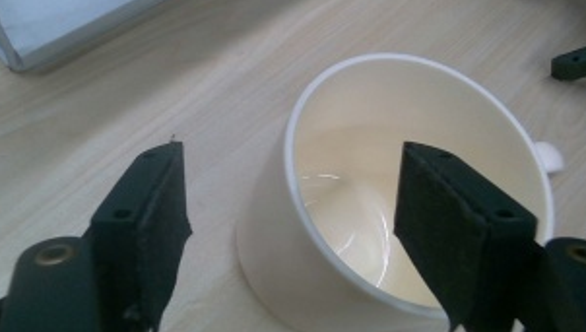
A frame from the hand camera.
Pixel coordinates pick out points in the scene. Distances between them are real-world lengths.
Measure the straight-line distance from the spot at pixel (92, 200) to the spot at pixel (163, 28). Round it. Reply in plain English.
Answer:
Approximately 4 inches.
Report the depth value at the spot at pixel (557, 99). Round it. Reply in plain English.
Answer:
Roughly 11 inches from the viewpoint.
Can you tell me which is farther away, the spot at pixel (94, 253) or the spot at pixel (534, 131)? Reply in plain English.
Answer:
The spot at pixel (534, 131) is more distant.
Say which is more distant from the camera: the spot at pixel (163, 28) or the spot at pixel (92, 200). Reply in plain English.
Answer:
My answer is the spot at pixel (163, 28).
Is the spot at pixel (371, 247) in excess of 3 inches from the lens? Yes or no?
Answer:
Yes
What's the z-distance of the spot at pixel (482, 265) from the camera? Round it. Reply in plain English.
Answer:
It's roughly 3 inches from the lens.
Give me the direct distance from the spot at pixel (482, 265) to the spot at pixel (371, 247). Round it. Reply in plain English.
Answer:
Looks like 5 inches.
